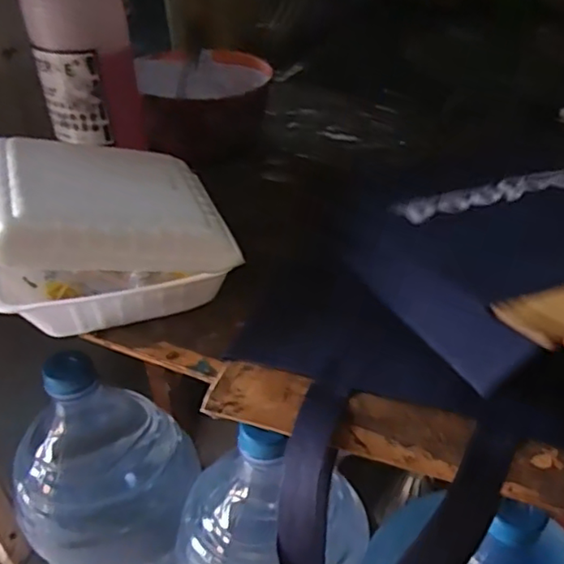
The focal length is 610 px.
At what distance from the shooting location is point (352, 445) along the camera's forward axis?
383 millimetres

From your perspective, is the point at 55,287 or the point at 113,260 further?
the point at 55,287

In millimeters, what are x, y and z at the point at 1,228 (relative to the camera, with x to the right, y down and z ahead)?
(-184, -30, 429)

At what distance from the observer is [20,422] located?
2.726 feet

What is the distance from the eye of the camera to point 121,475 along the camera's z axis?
2.630 feet

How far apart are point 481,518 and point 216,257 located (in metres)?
0.266

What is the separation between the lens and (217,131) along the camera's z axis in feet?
2.394

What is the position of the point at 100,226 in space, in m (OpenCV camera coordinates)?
(-0.125, -0.033, 0.445)

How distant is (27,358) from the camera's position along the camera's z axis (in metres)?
0.816

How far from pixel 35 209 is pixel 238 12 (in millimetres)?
875

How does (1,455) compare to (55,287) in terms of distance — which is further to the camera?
(1,455)

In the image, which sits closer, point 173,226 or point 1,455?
point 173,226

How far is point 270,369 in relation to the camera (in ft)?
1.467

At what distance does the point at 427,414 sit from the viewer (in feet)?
1.321

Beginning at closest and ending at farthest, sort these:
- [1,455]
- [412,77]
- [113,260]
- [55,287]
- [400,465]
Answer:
[400,465], [113,260], [55,287], [1,455], [412,77]

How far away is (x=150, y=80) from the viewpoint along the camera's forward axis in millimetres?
806

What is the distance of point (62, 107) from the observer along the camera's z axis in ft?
1.926

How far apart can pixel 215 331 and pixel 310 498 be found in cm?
17.6

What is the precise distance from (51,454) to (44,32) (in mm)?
469

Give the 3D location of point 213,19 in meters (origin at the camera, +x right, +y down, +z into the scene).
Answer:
(-0.117, -0.450, 1.205)

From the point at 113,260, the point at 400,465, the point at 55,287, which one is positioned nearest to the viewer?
the point at 400,465

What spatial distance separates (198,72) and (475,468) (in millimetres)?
608

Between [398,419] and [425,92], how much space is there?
1.141m
